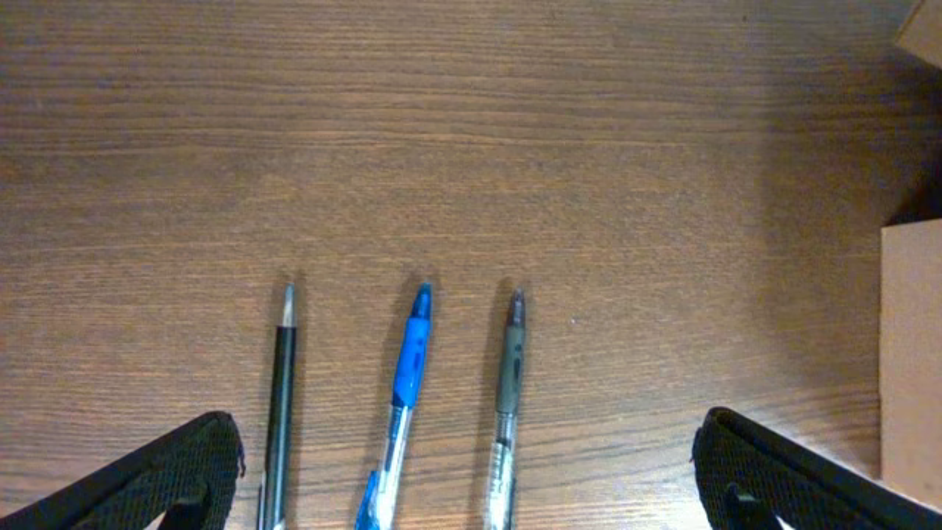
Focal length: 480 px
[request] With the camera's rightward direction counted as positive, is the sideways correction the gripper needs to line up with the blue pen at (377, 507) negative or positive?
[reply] negative
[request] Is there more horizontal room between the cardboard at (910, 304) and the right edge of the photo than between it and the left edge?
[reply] no
